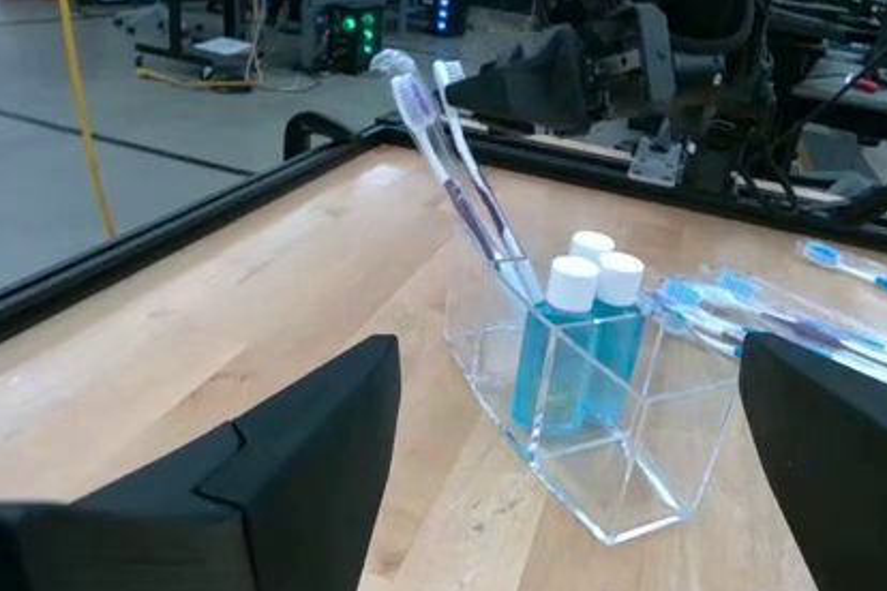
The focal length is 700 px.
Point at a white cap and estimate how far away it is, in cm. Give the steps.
Position in the image: (570, 294)
Edge pixels: (568, 312), (576, 257)
Apparent span = √((576 − 568)² + (312 − 257)²) = 56 px
True span ≈ 2.6 cm
Depth = focal length × true span ÷ apparent span = 700 × 2.6 ÷ 56 = 32.5 cm
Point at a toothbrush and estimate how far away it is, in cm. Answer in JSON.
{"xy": [819, 251], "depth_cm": 64.5}
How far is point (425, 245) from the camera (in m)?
0.539
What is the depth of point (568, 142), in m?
0.807
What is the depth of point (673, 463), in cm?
34.3
